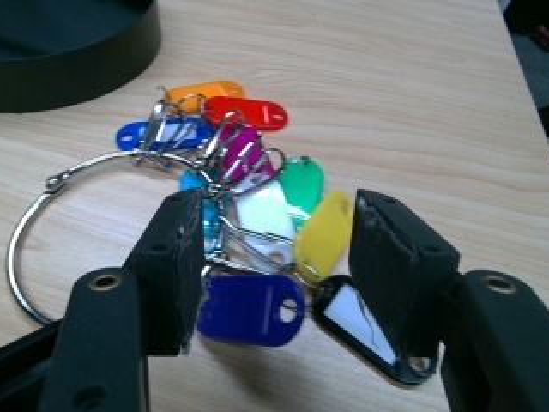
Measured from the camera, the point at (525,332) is 5.8 centimetres away.
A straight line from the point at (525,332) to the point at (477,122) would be 20.6 centimetres long.
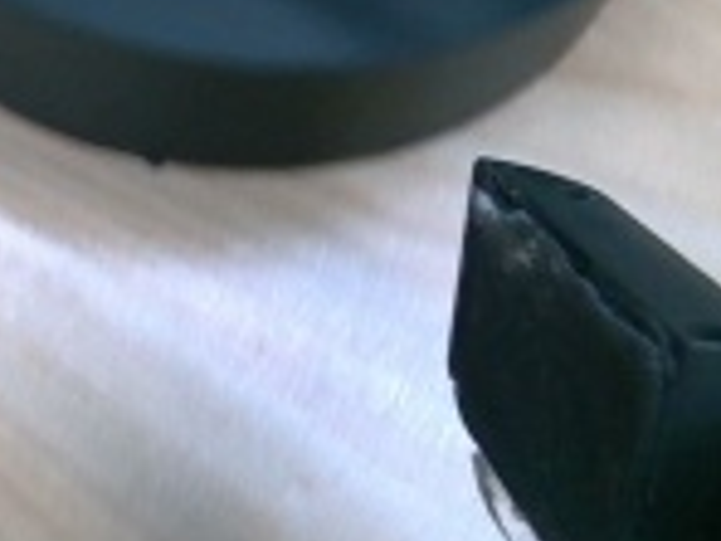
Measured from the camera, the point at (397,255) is 16.4 centimetres away.
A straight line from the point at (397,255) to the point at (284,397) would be 2.8 centimetres long.
